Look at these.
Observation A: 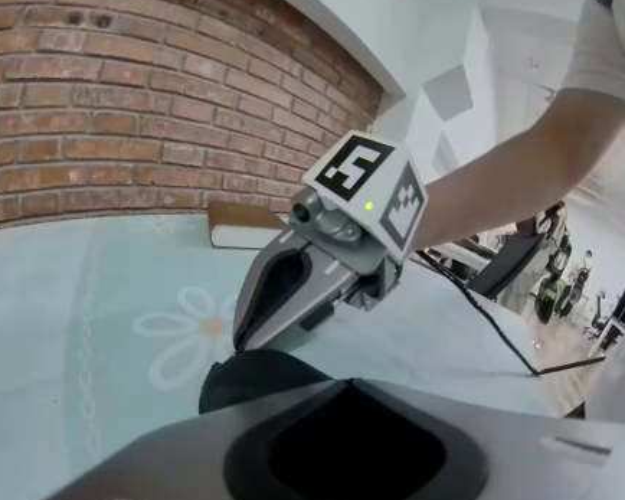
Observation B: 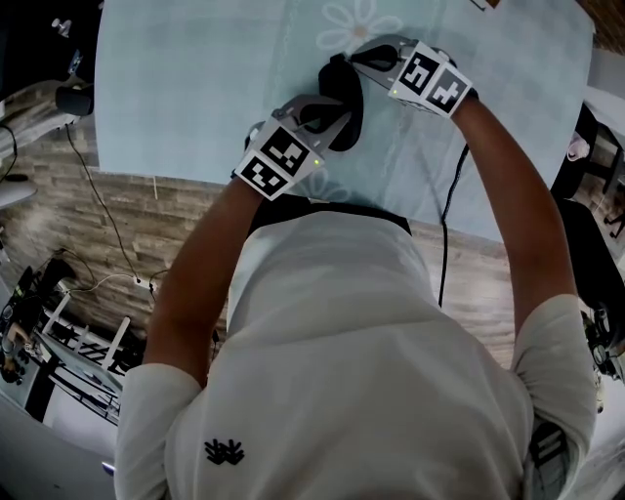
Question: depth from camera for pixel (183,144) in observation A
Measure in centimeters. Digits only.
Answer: 51.5

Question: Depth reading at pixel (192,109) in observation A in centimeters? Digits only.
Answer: 49.2

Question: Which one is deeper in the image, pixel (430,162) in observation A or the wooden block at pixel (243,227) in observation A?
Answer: pixel (430,162) in observation A

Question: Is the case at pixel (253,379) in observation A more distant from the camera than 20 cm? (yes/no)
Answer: No.

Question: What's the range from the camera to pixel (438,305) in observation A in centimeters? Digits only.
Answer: 36.3

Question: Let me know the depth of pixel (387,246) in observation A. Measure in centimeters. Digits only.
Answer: 14.6

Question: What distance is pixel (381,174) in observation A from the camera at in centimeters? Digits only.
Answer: 13.9

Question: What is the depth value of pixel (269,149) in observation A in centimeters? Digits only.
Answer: 69.1

